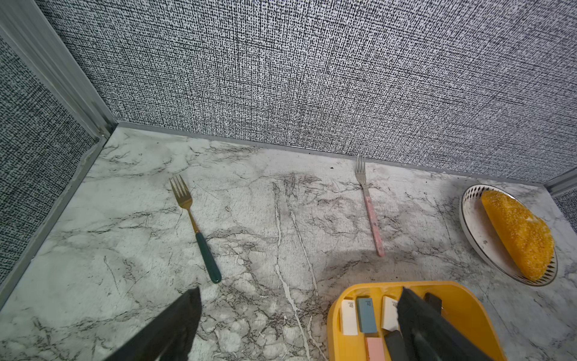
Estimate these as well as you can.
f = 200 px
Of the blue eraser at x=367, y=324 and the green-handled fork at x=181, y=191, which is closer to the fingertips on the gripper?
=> blue eraser
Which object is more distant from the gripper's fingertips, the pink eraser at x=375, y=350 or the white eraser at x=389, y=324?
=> pink eraser
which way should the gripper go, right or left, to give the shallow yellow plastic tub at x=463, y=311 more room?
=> left
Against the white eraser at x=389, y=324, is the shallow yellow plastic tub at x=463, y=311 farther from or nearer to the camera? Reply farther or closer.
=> farther
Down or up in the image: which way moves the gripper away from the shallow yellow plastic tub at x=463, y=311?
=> up
